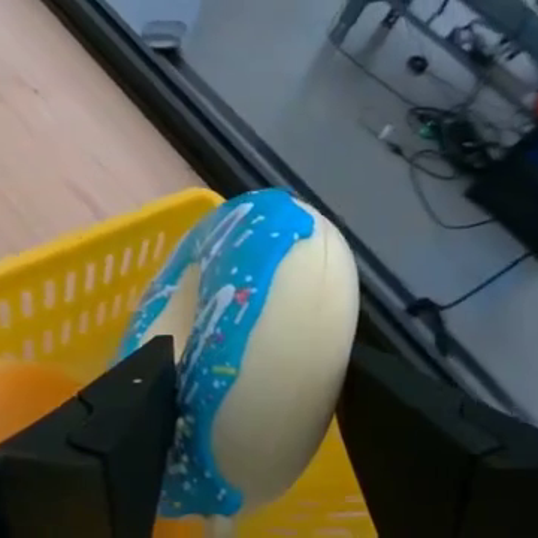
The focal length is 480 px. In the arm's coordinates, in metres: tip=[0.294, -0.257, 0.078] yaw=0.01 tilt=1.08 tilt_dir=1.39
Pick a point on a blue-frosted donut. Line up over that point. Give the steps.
Blue-frosted donut: pixel (256, 351)
Where the gripper would land: (251, 354)
Error right in the picture: about -0.009 m
Error up in the picture: about -0.013 m
Picture right, in the arm's axes = (cos(yaw), sin(yaw)) = (cos(0.01), sin(0.01)) = (1.000, 0.010)
Picture up, in the arm's axes = (-sin(yaw), cos(yaw)) = (-0.010, 1.000)
Move = error right * picture right + error up * picture up = -0.009 * (1.000, 0.010) + (-0.013) * (-0.010, 1.000) = (-0.009, -0.013) m
New position = tip + move = (0.294, -0.257) + (-0.009, -0.013) = (0.285, -0.270) m
Length of the move = sqrt((-0.009)^2 + (-0.013)^2) = 0.016 m
Already lined up (within 0.02 m)? 0.016 < 0.02, so yes
